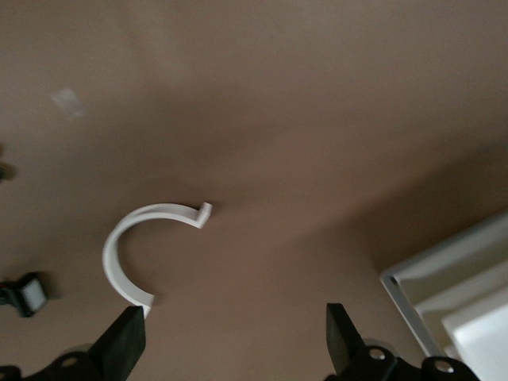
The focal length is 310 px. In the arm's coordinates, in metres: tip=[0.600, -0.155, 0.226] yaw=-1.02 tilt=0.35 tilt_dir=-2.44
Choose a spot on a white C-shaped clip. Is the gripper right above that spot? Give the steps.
White C-shaped clip: pixel (113, 252)
Spot straight below the gripper: (235, 164)
Offset right in the picture: about -0.168 m
Offset up in the picture: about -0.111 m
Picture right, in the arm's axes = (cos(yaw), sin(yaw)) = (cos(-1.02), sin(-1.02)) = (0.523, -0.852)
Picture up, in the arm's axes = (-sin(yaw), cos(yaw)) = (0.852, 0.523)
Move = offset right * picture right + offset up * picture up = -0.168 * (0.523, -0.852) + (-0.111) * (0.852, 0.523) = (-0.182, 0.085) m
New position = tip + move = (0.600, -0.155) + (-0.182, 0.085) = (0.418, -0.070) m
Length of the move = sqrt((-0.182)^2 + 0.085^2) = 0.201 m
Lined up (within 0.02 m)? 0.201 >= 0.02, so no
